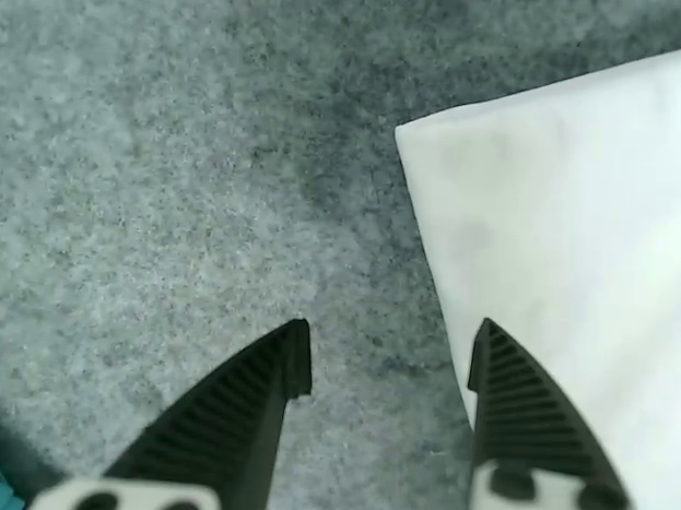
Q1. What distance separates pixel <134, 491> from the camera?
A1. Approx. 7.2 centimeters

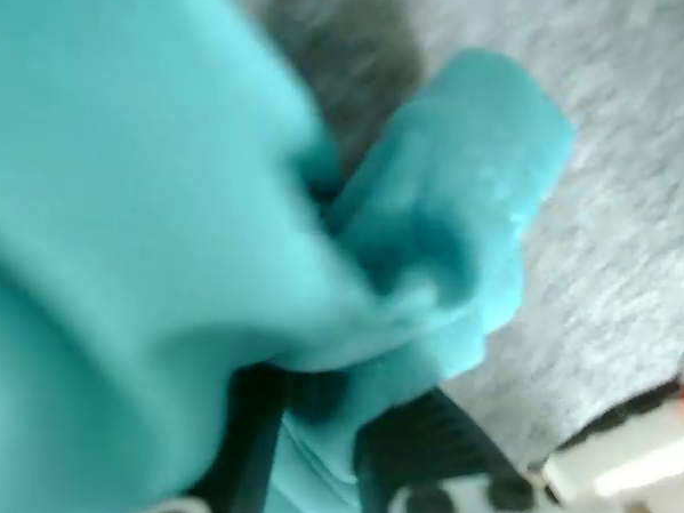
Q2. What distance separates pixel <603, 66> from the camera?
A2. Approx. 10.0 centimeters

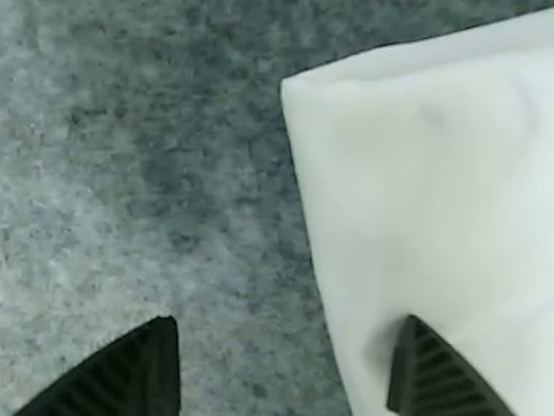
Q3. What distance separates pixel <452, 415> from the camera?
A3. Approx. 9.5 centimeters

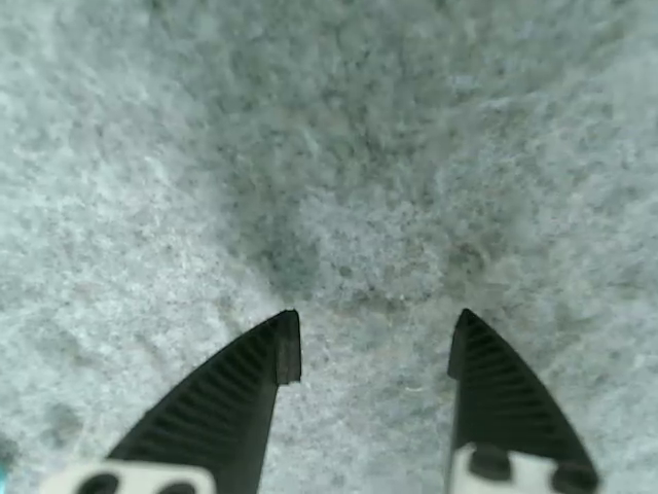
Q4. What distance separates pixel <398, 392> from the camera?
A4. Approx. 15.2 centimeters

